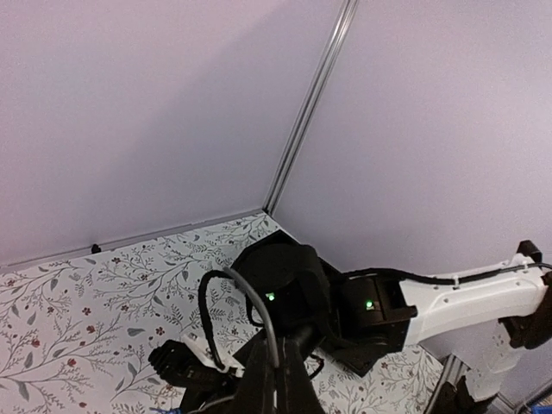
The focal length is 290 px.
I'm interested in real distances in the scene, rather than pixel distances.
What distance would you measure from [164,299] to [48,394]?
0.954 ft

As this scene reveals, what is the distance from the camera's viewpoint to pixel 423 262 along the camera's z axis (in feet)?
2.224

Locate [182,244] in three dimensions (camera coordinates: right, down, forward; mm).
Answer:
(-220, 99, 681)

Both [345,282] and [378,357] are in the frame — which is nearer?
[378,357]

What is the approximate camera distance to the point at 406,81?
63.7 centimetres

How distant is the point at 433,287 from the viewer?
26.4 centimetres

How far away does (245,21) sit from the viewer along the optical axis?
0.526 m

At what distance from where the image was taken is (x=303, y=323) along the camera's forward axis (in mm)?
256

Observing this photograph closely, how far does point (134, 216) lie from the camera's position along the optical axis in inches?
24.71

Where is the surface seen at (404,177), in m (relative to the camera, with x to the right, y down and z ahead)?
(0.326, -0.066, 0.687)

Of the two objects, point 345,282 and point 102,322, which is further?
point 102,322

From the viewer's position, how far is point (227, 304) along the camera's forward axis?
1.890 ft

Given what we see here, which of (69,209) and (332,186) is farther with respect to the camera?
(332,186)

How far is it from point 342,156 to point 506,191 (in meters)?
0.444

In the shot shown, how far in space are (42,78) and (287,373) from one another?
50.5cm

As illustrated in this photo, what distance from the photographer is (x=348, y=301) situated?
0.275 meters

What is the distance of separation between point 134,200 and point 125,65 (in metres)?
0.297
